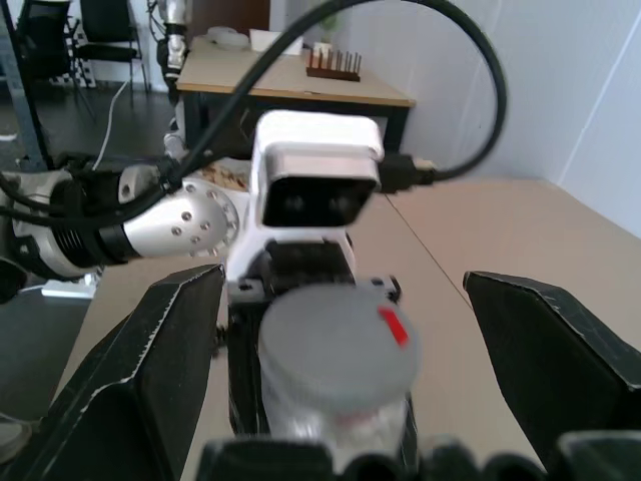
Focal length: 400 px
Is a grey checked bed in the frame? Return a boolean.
false
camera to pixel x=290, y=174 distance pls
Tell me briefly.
5.2 inches, roughly.
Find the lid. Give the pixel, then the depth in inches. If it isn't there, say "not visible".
x=336, y=347, 4.1 inches
